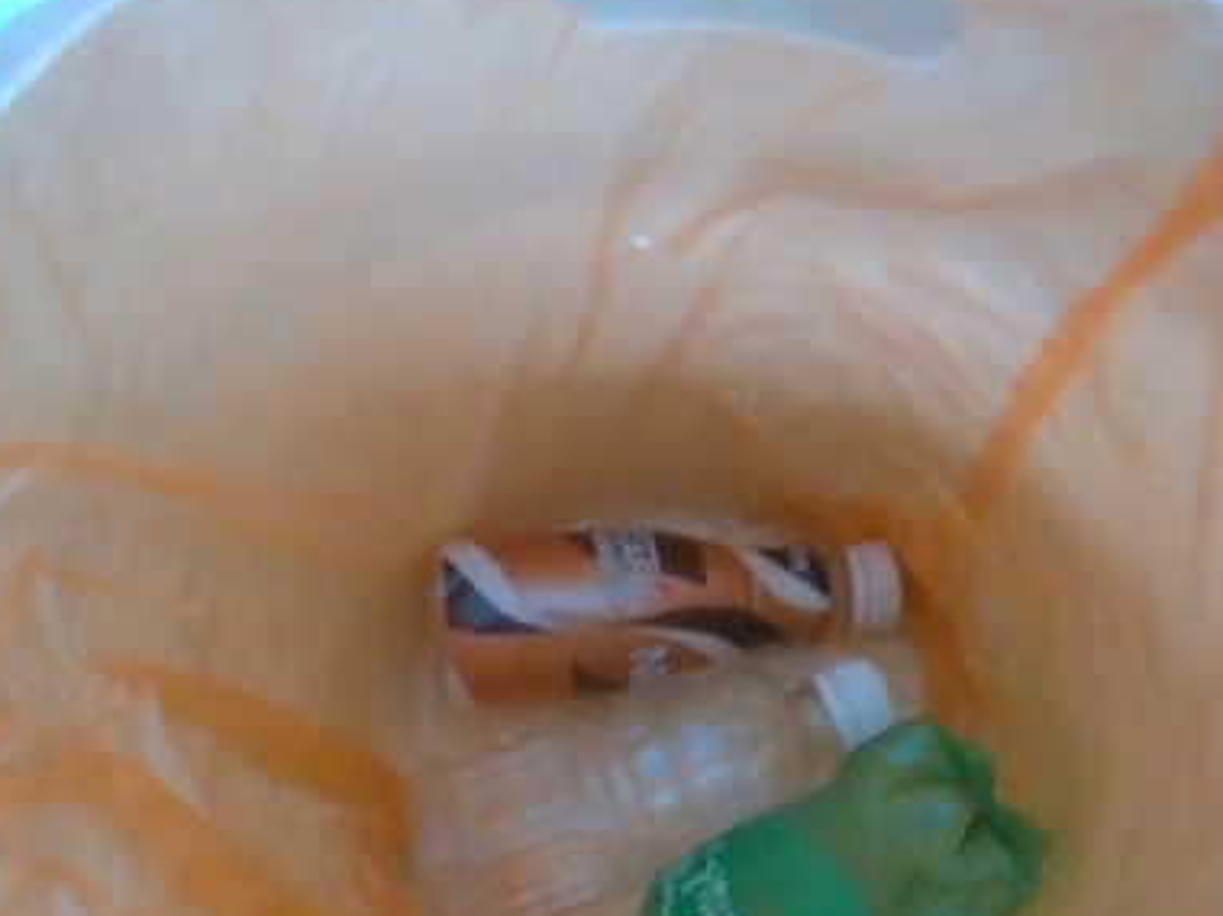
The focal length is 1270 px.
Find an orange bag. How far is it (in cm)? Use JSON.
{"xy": [530, 175], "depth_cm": 33.2}
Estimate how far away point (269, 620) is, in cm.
36.9
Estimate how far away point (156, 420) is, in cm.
30.4
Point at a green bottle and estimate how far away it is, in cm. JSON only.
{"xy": [824, 895], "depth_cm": 35.2}
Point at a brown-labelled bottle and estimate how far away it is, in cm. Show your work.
Pixel: (611, 611)
Opposite edges: (443, 626), (899, 581)
Size in pixels = √((899 - 443)² + (626 - 581)²) = 458 px
Real size ≈ 16.0 cm
Depth = focal length × real size / size in pixels = 1270 × 16.0 / 458 = 44.4 cm
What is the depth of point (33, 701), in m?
0.25
